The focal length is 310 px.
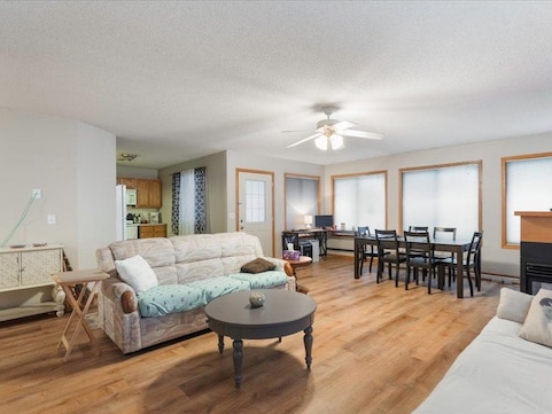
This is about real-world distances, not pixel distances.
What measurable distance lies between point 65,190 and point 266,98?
2.87 meters

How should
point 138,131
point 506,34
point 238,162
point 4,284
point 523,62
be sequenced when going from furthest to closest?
point 238,162, point 138,131, point 4,284, point 523,62, point 506,34

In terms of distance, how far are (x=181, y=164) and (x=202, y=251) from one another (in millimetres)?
4599

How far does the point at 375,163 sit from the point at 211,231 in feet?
12.9

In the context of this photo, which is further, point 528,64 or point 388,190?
point 388,190

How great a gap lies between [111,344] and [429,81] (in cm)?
383

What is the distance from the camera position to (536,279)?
2.32m

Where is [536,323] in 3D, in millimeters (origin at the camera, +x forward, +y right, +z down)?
(1704, 1495, 671)

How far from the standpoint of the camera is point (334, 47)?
2255 mm

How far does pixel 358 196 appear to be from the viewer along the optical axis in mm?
7456

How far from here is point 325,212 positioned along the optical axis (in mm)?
8178

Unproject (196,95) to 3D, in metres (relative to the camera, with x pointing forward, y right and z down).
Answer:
(3.29, -0.80, -1.14)

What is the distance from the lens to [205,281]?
358 cm

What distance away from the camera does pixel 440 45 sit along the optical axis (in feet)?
7.12

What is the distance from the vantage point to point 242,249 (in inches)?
171

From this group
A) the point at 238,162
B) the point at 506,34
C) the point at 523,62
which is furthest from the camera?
the point at 238,162

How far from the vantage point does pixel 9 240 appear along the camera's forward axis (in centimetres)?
389

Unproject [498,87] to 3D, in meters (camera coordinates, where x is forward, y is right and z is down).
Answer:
(2.90, 2.16, -1.16)

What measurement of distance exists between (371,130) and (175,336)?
3.66 m

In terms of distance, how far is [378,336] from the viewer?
301 centimetres

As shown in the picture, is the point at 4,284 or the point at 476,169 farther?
the point at 476,169

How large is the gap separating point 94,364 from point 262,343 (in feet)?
4.52
